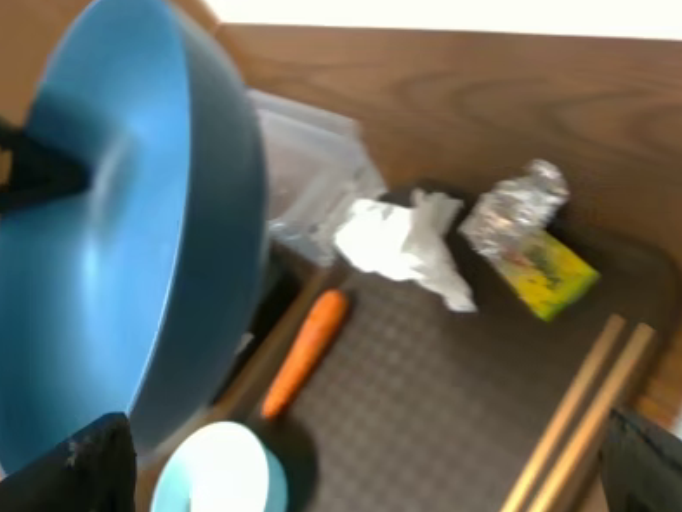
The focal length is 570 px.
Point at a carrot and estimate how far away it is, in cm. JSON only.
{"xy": [332, 306], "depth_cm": 52.6}
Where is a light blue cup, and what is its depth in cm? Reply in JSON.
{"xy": [262, 495], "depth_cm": 43.1}
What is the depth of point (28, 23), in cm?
85.6
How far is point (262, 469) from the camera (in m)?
0.44
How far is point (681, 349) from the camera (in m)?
0.39
